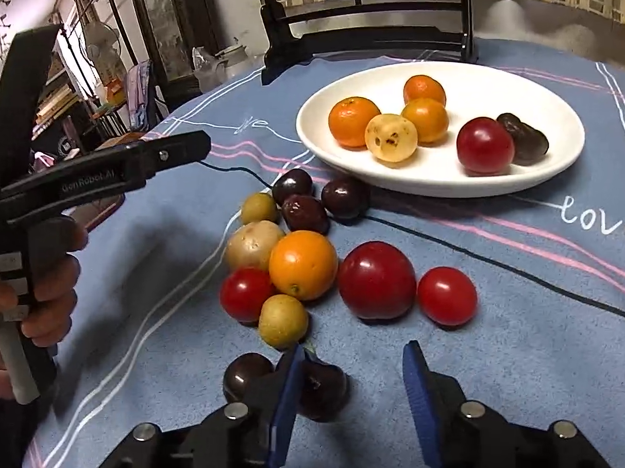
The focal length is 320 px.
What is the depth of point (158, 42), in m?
1.166
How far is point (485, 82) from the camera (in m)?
0.288
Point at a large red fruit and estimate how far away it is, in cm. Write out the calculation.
Location: (376, 280)
Edge pixels: (363, 243), (390, 321)
Size in the image = √((390 - 363)² + (321 - 243)²) = 83 px
Actual size ≈ 4.0 cm
Depth = focal length × actual size / size in the image = 320 × 4.0 / 83 = 15.4 cm
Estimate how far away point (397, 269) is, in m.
0.146
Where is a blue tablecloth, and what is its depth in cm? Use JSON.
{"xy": [540, 372], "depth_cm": 12.6}
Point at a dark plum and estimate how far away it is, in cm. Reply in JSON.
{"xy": [323, 390], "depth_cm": 12.5}
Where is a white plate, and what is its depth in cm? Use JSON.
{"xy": [555, 104], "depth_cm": 22.9}
